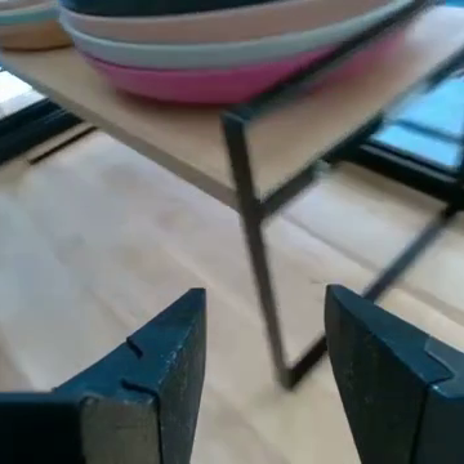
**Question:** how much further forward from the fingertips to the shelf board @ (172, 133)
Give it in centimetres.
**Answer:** 10.9 centimetres

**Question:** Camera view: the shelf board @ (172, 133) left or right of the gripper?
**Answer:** Left

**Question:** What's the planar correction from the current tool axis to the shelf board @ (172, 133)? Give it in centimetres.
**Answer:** Left by 3.7 centimetres; up by 3.0 centimetres

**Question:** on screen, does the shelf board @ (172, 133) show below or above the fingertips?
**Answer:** Above

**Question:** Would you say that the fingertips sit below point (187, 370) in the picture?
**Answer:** No

